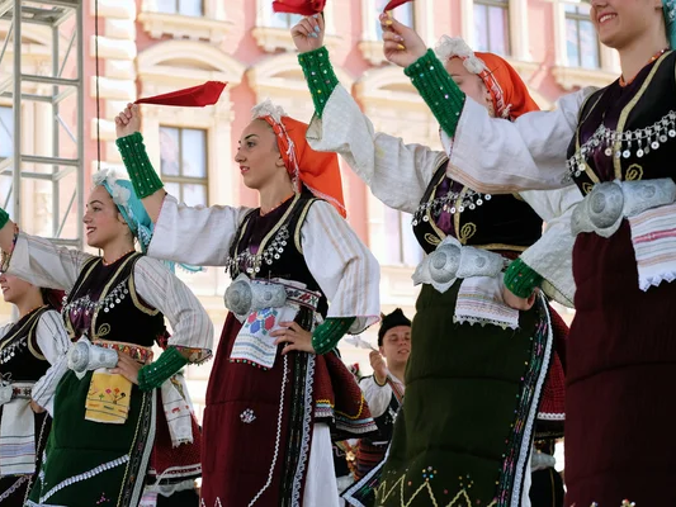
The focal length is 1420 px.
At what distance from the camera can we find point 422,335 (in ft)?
12.5

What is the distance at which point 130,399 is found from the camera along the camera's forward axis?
5.09 meters

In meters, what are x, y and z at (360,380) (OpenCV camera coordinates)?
(0.12, 0.65, 7.23)

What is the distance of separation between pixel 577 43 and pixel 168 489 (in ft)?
40.8

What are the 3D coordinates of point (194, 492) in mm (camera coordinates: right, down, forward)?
(-656, 1095, 6511)

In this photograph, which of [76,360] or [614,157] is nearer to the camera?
[614,157]

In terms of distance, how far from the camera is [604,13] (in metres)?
3.13

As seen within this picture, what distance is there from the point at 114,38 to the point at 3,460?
9.60 meters

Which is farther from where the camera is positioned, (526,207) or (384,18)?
(526,207)

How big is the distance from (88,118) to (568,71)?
6.05 m

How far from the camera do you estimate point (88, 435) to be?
5.03 m

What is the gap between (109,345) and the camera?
16.8 feet

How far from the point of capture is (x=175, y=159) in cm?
1526

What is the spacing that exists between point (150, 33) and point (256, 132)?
10.7 m

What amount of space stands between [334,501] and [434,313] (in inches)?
38.5

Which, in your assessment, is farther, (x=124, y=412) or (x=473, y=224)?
(x=124, y=412)

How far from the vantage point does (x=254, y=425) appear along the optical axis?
4418 mm

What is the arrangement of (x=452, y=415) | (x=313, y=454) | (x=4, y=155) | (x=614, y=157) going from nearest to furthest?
(x=614, y=157) < (x=452, y=415) < (x=313, y=454) < (x=4, y=155)

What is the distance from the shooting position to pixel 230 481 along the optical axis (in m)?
4.37

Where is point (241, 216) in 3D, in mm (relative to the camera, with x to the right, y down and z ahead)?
(-334, -130, 4929)

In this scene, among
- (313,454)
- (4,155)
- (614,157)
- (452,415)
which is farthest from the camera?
(4,155)

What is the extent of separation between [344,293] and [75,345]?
3.97 ft

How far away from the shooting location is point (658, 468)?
9.02ft
